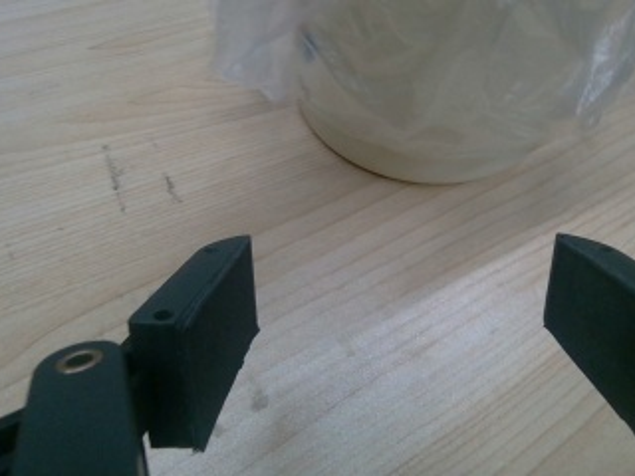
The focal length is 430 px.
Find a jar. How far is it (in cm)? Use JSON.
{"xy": [433, 119], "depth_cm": 15.4}
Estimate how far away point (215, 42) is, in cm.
23.1
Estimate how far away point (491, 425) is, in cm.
14.5
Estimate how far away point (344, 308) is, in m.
0.165
